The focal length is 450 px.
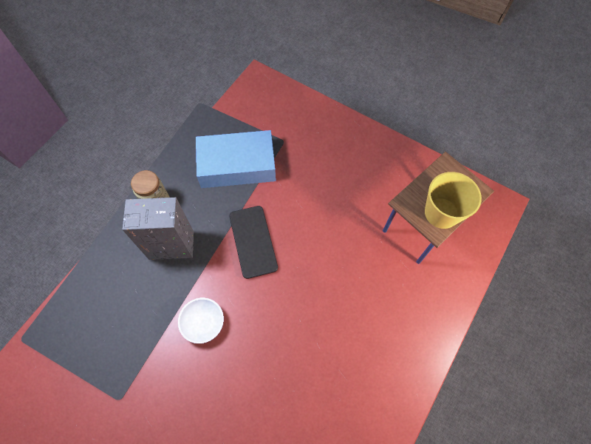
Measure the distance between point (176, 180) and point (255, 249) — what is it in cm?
25.9

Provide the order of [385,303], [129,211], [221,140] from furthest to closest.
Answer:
[221,140]
[385,303]
[129,211]

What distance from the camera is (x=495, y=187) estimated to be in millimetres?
1051

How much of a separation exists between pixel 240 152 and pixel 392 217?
14.41 inches

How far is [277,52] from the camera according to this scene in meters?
2.14

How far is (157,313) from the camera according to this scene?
92.6 centimetres

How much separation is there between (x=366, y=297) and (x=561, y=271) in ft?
3.82

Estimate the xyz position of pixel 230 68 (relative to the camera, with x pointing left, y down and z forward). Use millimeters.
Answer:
(304, -713, 2101)

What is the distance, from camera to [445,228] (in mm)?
844

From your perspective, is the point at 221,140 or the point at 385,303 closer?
the point at 385,303

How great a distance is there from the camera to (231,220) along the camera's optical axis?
1.00 meters

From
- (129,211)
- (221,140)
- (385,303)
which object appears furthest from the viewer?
(221,140)

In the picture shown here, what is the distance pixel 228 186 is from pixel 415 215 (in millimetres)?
431

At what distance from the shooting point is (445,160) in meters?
0.91

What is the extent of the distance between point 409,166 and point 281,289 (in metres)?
0.42

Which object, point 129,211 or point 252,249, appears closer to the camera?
point 129,211

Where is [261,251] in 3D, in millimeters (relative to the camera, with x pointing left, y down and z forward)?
(72, 64, 972)

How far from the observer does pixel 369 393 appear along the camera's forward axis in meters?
0.87

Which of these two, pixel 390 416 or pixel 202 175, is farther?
pixel 202 175

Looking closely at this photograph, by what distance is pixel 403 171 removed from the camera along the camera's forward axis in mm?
1067

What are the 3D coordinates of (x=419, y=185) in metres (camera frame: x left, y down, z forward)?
(-0.242, -0.072, 0.884)

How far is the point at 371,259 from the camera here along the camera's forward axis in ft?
3.21

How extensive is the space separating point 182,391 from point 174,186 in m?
0.45
